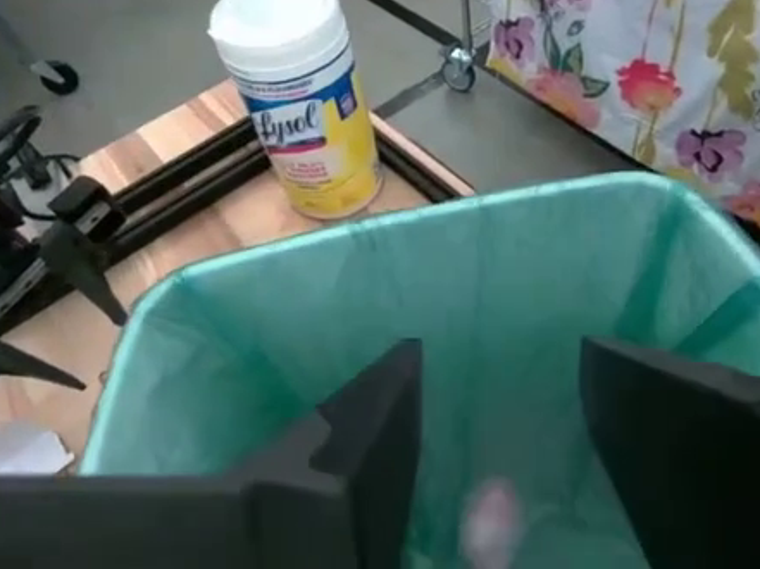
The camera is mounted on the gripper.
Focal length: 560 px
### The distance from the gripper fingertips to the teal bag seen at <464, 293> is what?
5.0 in.

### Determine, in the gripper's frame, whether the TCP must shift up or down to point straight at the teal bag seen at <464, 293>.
Down.

